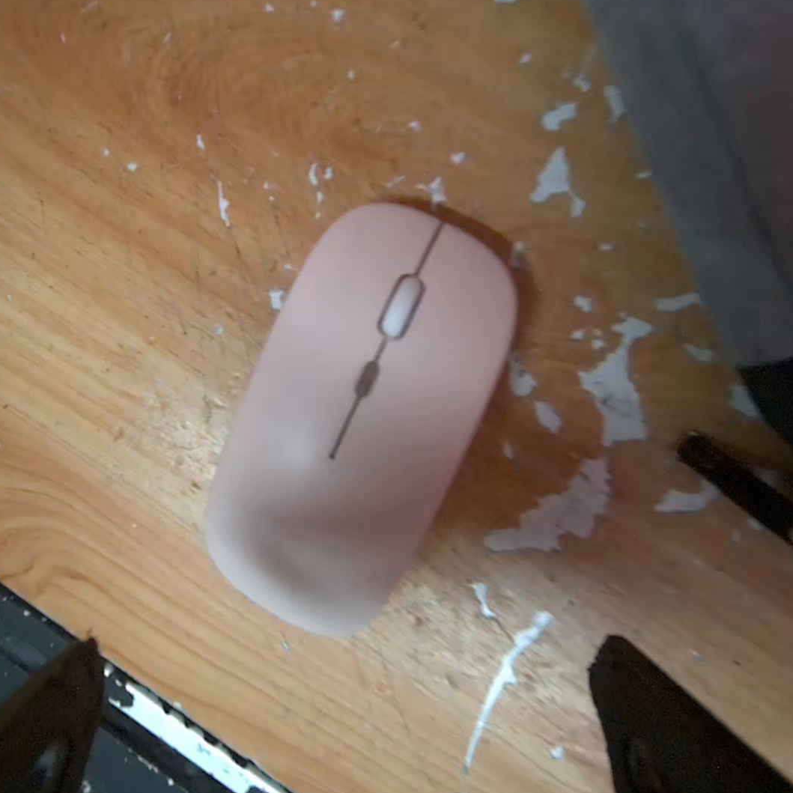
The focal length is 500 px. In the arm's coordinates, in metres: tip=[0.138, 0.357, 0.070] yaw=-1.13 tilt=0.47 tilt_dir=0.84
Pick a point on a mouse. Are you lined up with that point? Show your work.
Mouse: pixel (391, 336)
Where the gripper would land: (380, 599)
Error right in the picture ≈ 0.002 m
Error up in the picture ≈ 0.061 m
Picture right, in the arm's axes = (cos(yaw), sin(yaw)) = (cos(-1.13), sin(-1.13)) = (0.427, -0.904)
Picture up, in the arm's axes = (-sin(yaw), cos(yaw)) = (0.904, 0.427)
Move = error right * picture right + error up * picture up = 0.002 * (0.427, -0.904) + 0.061 * (0.904, 0.427) = (0.056, 0.024) m
Target = tip + move = (0.138, 0.357) + (0.056, 0.024) = (0.194, 0.381) m
Distance to move = sqrt(0.056^2 + 0.024^2) = 0.061 m
Lined up (within 0.02 m)? 0.061 >= 0.02, so no
